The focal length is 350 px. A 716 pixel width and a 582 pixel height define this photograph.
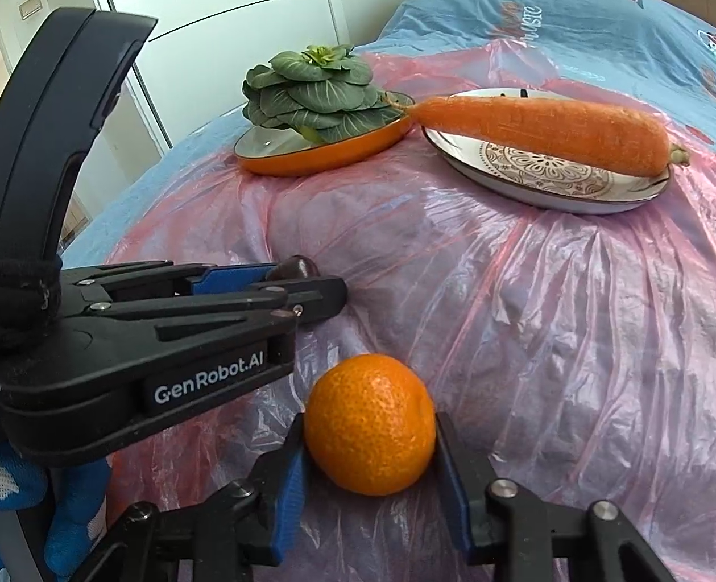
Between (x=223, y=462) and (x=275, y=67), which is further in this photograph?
(x=275, y=67)

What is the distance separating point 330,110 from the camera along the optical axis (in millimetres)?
256

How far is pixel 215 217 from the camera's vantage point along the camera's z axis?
0.229 m

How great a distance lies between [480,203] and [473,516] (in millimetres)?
158

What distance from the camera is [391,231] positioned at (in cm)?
17.6

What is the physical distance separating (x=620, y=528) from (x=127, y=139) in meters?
1.173

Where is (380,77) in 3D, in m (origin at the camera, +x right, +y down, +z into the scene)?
(0.022, -0.244, 0.345)

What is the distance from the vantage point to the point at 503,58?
0.306 meters

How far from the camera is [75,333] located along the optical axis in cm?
6.3

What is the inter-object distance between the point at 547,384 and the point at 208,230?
0.701 ft

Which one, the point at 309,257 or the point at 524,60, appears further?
the point at 524,60

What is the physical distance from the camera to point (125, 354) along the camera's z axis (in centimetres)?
6.1

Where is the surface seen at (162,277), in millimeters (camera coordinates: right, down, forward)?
(-86, -8, 137)

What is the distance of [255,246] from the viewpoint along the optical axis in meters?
0.191

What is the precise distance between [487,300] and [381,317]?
1.74 inches

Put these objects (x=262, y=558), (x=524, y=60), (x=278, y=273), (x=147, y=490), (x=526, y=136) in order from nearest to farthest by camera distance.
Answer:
(x=262, y=558), (x=147, y=490), (x=278, y=273), (x=526, y=136), (x=524, y=60)

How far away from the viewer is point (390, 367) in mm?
104
